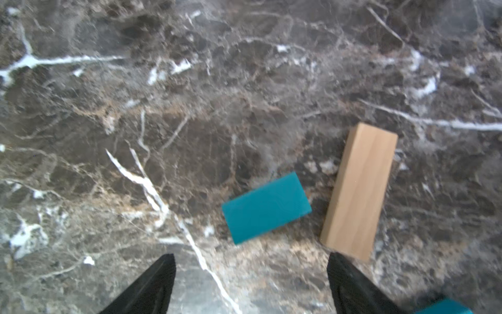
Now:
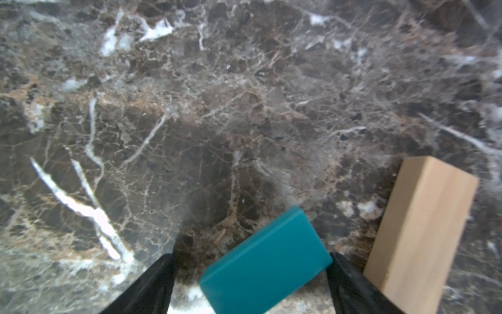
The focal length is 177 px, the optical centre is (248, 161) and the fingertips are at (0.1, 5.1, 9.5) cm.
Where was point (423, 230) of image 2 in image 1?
[361, 172]
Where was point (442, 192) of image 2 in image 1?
[372, 146]
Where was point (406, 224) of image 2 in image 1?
[347, 169]
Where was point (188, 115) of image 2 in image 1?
[201, 115]
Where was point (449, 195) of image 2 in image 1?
[377, 147]
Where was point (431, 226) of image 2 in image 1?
[366, 169]
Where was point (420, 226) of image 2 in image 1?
[359, 170]
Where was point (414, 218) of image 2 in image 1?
[353, 164]
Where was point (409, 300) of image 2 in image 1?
[353, 224]
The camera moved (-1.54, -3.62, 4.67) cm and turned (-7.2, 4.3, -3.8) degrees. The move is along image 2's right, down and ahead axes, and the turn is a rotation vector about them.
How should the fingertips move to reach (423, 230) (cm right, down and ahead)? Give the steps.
Same point in image 1: (361, 172)
Lens distortion: small
With the camera's turn undone = (361, 172) rotated by (7.2, -4.3, 3.8) degrees = (343, 156)
Parallax in x = 343 - 423 = -80 px
Pixels from centre = 343 - 248 = 95 px
Depth = (focal length · move right - pixels from centre · move ahead) / parallax = (177 · (-1.54) - 95 · 4.67) / (-80) = (-272.58 - 443.65) / (-80) = -716.23 / (-80) = 9.0 cm
Right of the camera ≈ 9.0 cm
Down from the camera ≈ 3.3 cm
Offset = (right, down, depth) - fingertips = (9.0, 3.3, 9.0) - (0.1, 5.1, 9.5) = (8.9, -1.8, -0.5) cm
Between the fingers? no
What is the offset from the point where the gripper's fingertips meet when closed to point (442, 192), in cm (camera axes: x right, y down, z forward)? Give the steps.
Same point in image 1: (372, 146)
Lens distortion: small
With the camera's turn undone = (372, 146) rotated by (7.2, -4.3, 3.8) degrees = (356, 132)
Parallax in x = 356 - 442 = -86 px
Pixels from centre = 356 - 248 = 108 px
Depth = (focal length · move right - pixels from centre · move ahead) / parallax = (177 · (-1.54) - 108 · 4.67) / (-86) = (-272.58 - 504.36) / (-86) = -776.94 / (-86) = 9.0 cm
Right of the camera = (x - centre x) · depth / focal length = (442 - 248) · 9.0 / 177 = 9.9 cm
Down from the camera = (y - centre y) · depth / focal length = (192 - 161) · 9.0 / 177 = 1.6 cm
Offset = (right, down, depth) - fingertips = (9.9, 1.6, 9.0) - (0.1, 5.1, 9.5) = (9.8, -3.5, -0.5) cm
Between the fingers? no
